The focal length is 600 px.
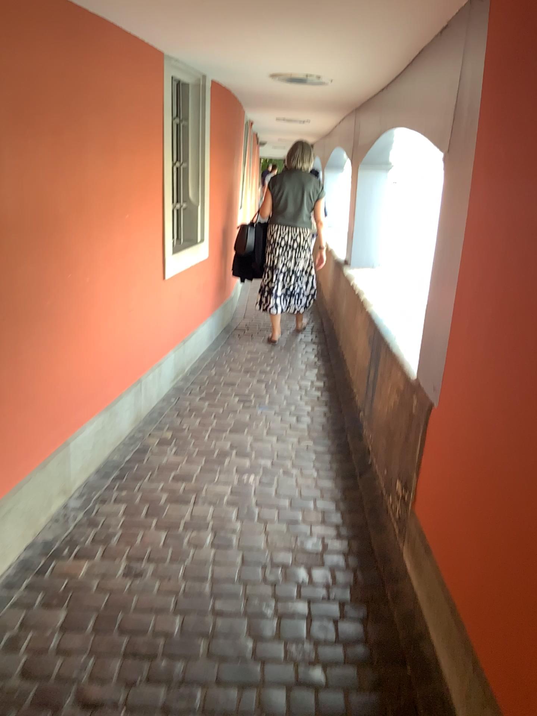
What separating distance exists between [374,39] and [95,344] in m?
1.81

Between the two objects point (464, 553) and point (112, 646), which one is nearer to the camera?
point (464, 553)

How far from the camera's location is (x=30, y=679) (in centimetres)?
170

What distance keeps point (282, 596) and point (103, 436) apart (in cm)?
131

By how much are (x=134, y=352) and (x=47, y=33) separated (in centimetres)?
166

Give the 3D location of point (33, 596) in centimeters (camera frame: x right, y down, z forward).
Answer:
(-79, 83, 202)

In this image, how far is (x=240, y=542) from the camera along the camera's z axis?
237 cm

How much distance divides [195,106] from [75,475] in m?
2.68

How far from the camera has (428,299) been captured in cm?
216

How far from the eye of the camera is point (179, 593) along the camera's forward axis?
2.07 meters

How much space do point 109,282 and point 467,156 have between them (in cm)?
171

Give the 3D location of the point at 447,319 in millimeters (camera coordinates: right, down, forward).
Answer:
(599, -104, 1984)

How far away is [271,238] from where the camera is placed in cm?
489

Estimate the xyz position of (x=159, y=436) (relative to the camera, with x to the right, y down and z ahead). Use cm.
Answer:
(-59, 47, 328)

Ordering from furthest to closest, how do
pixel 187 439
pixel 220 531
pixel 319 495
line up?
pixel 187 439 → pixel 319 495 → pixel 220 531

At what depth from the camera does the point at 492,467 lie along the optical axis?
1.52 meters

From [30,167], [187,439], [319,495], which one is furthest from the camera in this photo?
[187,439]

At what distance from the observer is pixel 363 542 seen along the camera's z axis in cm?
240

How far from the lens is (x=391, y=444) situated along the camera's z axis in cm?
258

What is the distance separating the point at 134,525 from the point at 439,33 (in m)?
2.30

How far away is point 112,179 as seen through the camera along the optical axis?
277cm

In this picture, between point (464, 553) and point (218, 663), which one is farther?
point (218, 663)

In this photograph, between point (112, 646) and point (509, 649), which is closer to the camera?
point (509, 649)
